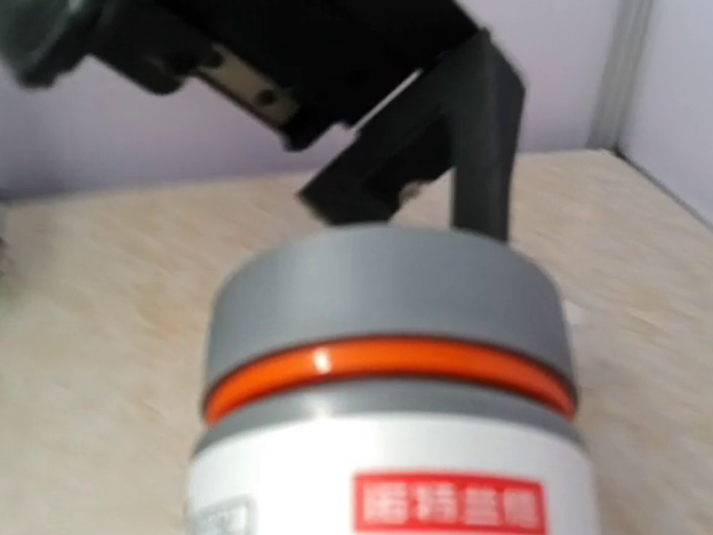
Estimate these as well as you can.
Operator: How distant is the spot at pixel column 407, row 45 from the spot at pixel column 350, row 435 in centimetres? A rough figure will do. Reply in plain English.
Robot: 14 centimetres or so.
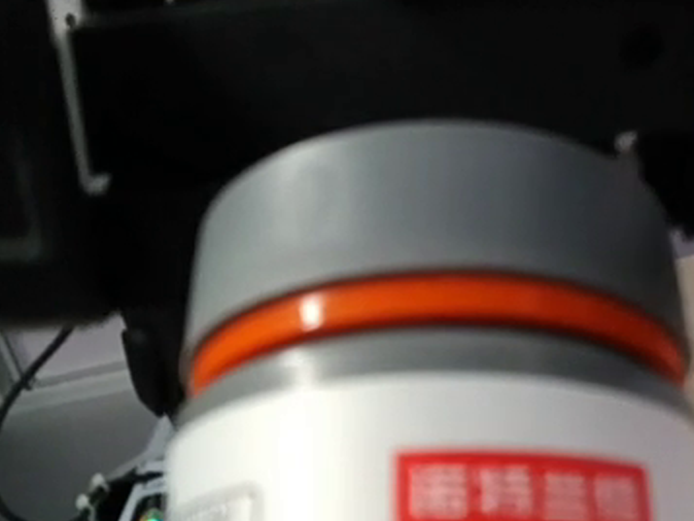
Operator: How distant is the spot at pixel column 597, row 277 from the spot at pixel column 259, row 123 in centimetres? A rough figure will do. Reply in plain English.
Robot: 8 centimetres or so.
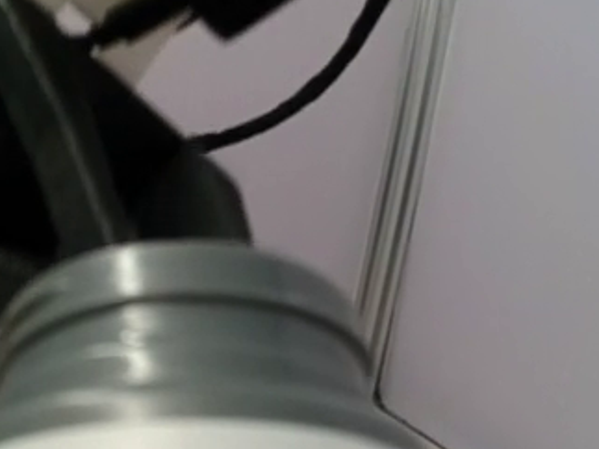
Operator: How distant is the spot at pixel column 314, row 154 from the spot at pixel column 408, row 295 in centimetres? A rough figure will do. Reply in plain English.
Robot: 18 centimetres or so.
